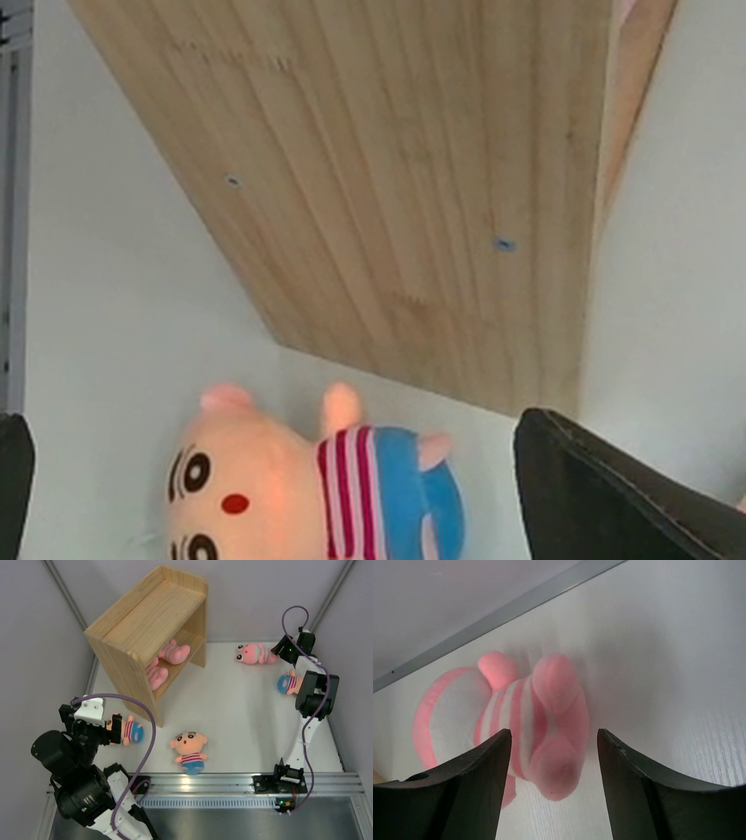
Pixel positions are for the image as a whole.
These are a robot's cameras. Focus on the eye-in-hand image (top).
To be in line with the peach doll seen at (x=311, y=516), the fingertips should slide 23 mm right.
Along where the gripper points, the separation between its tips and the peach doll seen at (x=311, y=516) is 150 mm.
